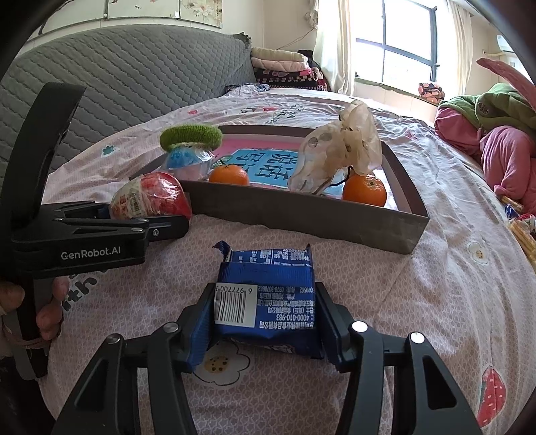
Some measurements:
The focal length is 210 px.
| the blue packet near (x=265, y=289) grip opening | 49 millimetres |
